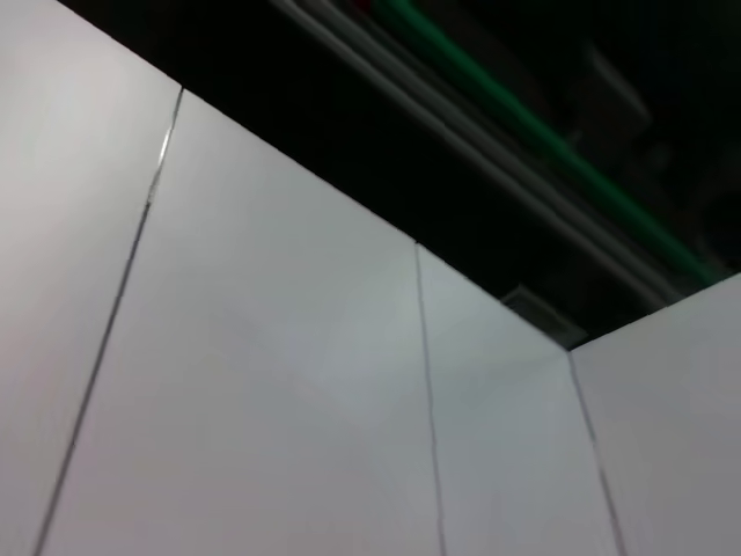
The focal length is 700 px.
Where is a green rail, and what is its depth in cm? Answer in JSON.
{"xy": [545, 134], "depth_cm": 254.5}
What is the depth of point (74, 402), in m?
0.515
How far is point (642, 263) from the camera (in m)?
2.771
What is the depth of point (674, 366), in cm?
110.4
